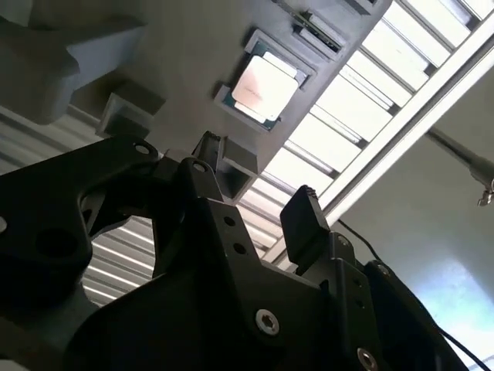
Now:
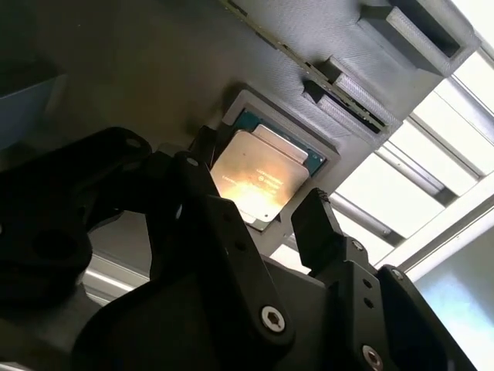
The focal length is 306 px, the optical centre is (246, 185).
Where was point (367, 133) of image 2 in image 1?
[331, 53]
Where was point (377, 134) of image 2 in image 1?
[337, 52]
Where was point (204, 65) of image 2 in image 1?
[233, 16]
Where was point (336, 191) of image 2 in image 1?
[317, 103]
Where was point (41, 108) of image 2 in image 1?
[133, 46]
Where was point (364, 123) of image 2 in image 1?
[329, 46]
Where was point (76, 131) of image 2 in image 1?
[152, 62]
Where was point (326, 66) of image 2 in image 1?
[306, 14]
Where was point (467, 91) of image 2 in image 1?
[396, 31]
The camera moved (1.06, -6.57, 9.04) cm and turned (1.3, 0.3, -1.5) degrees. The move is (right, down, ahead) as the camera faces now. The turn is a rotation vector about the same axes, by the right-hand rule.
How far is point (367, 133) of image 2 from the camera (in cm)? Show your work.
Match in image 1: (331, 53)
Lens distortion: small
Without the rotation = (331, 53) rotated by (-1.3, -0.3, 1.5) degrees = (332, 64)
Shift in y = 64 - 133 = -69 px
Pixels from centre = 64 - 185 = -121 px
Depth = (focal length * move down - pixels from centre * move ahead) / shift = (306 * (-6.57) - (-121) * 9.04) / (-69) = (-2010.42 - (-1093.84)) / (-69) = -916.58 / (-69) = 13.3 cm
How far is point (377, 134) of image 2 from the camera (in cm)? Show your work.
Match in image 1: (337, 52)
Lens distortion: small
Without the rotation = (337, 52) rotated by (-1.3, -0.3, 1.5) degrees = (338, 63)
Shift in y = 63 - 134 = -71 px
Pixels from centre = 63 - 185 = -122 px
Depth = (focal length * move down - pixels from centre * move ahead) / shift = (306 * (-6.57) - (-122) * 9.04) / (-71) = (-2010.42 - (-1102.88)) / (-71) = -907.54 / (-71) = 12.8 cm
